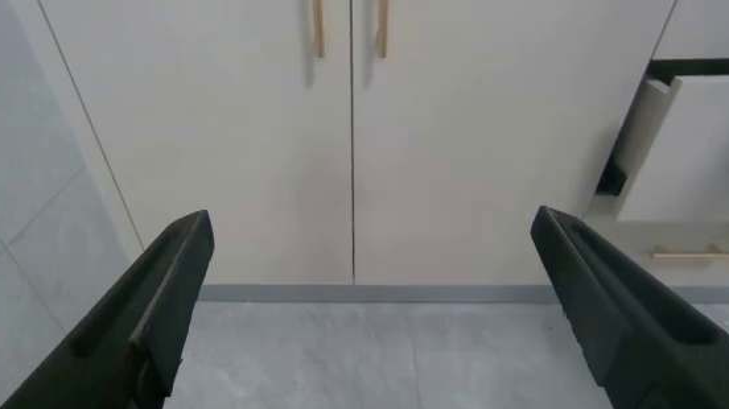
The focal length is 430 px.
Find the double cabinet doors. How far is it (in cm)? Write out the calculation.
Pixel: (239, 145)
Edges: (102, 142), (610, 142)
Size in pixels = 610 - 102 = 508 px
Real size ≈ 82.0 cm
Distance = focal length · real size / size in pixels = 430 · 82.0 / 508 = 69.4 cm
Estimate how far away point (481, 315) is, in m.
0.990
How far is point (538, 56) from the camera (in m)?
0.601
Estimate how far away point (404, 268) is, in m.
0.887
